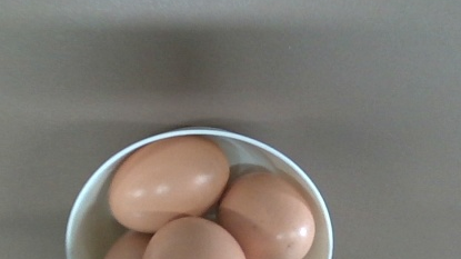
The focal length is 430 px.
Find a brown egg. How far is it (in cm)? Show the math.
Position in the image: (174, 177)
Endpoints: (109, 203), (227, 160)
Apparent size = √((227 - 109)² + (203 - 160)²) = 126 px
True size ≈ 5.7 cm
Distance = focal length × true size / apparent size = 430 × 5.7 / 126 = 19.5 cm
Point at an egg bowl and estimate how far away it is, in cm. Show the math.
Position in the image: (92, 228)
Endpoints: (66, 242), (332, 242)
Apparent size = 332 - 66 = 266 px
True size ≈ 12.1 cm
Distance = focal length × true size / apparent size = 430 × 12.1 / 266 = 19.6 cm
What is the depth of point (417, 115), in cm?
21.7
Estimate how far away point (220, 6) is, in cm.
19.6
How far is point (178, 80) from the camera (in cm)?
20.9
